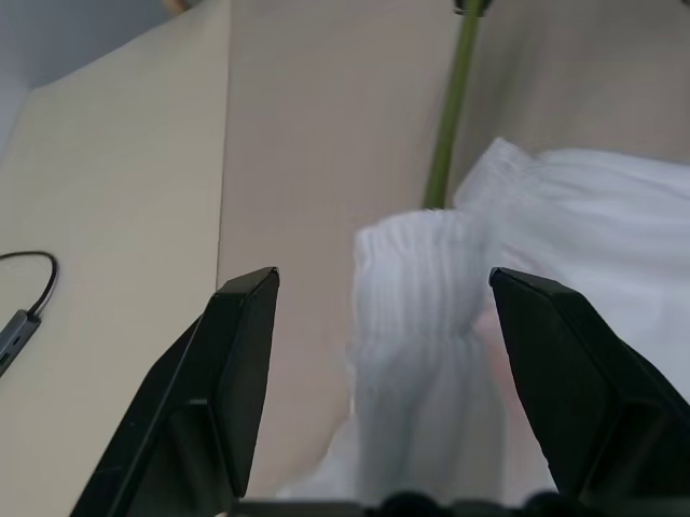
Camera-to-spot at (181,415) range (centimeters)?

5.9cm

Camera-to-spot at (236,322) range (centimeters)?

7.1cm

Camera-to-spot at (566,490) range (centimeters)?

7.2cm

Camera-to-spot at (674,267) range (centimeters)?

22.6cm

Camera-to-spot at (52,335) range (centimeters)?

42.9cm

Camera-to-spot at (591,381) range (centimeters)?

6.6cm

